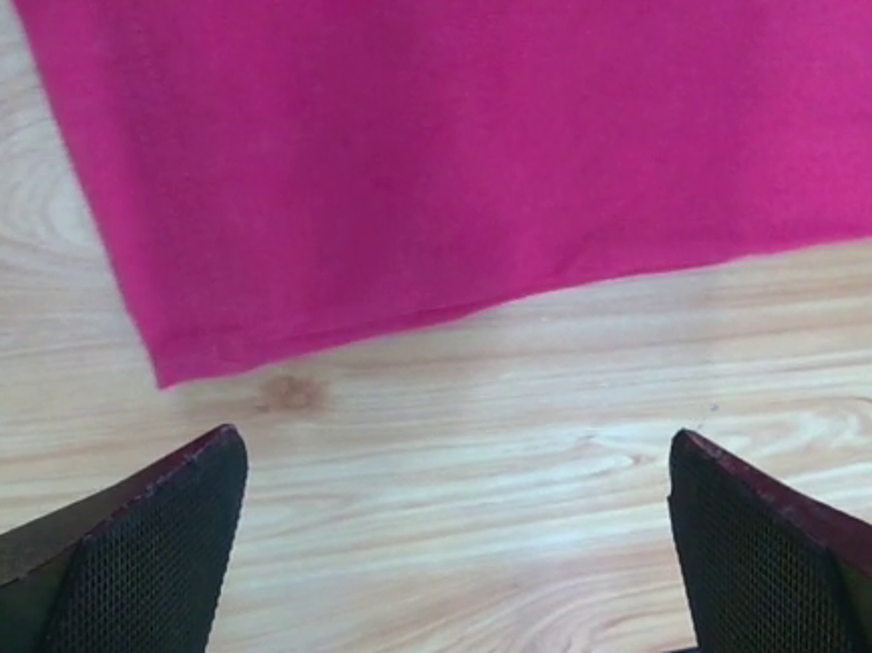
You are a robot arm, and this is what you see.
Tell me the sideways offset of the cloth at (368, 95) relative to the end effector.
left by 2 cm
how far do I still have to push forward to be even with the cloth
(a) 5 cm
(b) 3 cm
(c) 7 cm
(d) 2 cm
c
